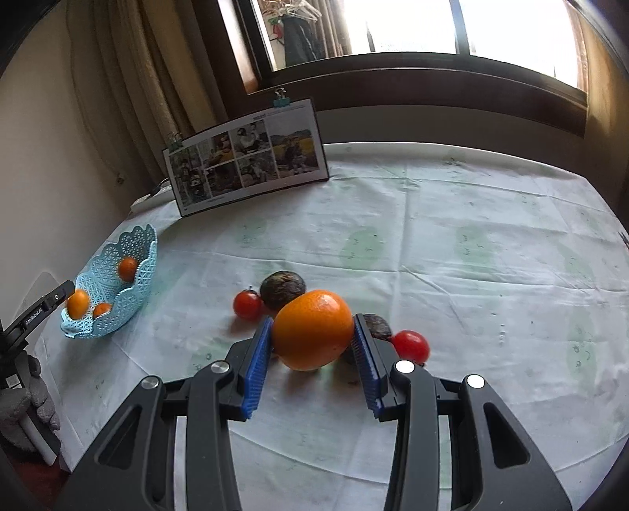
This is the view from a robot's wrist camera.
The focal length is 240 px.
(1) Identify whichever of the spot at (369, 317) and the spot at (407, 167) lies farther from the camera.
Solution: The spot at (407, 167)
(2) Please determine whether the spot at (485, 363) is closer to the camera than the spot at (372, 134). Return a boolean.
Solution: True
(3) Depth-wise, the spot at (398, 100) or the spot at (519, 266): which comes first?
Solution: The spot at (519, 266)
